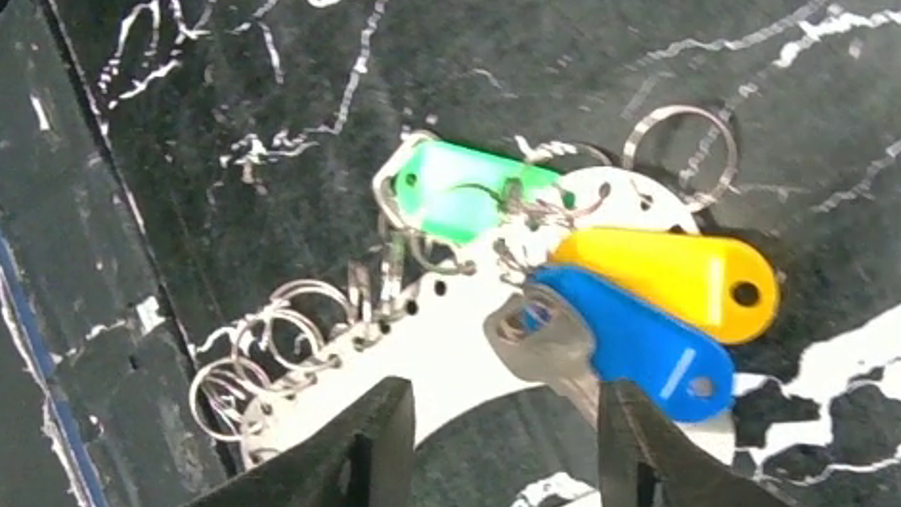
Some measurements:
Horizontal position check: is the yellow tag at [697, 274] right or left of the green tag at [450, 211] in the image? right
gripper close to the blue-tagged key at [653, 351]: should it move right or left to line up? right
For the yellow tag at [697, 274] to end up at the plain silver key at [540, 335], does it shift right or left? left
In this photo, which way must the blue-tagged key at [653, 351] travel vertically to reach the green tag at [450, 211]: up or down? up
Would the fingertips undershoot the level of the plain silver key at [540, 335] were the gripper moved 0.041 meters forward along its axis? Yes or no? no
